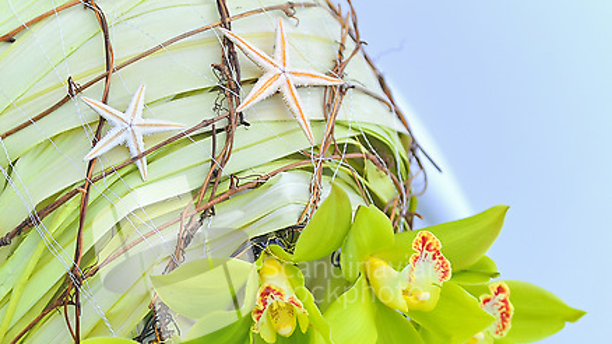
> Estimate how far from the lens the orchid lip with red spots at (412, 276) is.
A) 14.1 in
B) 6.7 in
A
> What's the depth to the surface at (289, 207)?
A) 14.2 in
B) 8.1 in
A
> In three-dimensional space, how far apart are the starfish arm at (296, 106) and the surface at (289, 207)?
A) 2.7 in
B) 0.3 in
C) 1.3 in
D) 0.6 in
C
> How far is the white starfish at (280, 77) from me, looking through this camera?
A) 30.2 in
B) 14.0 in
B
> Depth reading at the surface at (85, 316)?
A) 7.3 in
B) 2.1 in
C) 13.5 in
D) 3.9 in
C
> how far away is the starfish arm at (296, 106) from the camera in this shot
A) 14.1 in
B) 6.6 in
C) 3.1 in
A
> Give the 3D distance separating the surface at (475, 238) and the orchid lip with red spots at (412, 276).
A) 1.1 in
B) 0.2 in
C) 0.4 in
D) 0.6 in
A
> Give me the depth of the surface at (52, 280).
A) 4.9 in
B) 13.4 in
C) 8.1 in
B
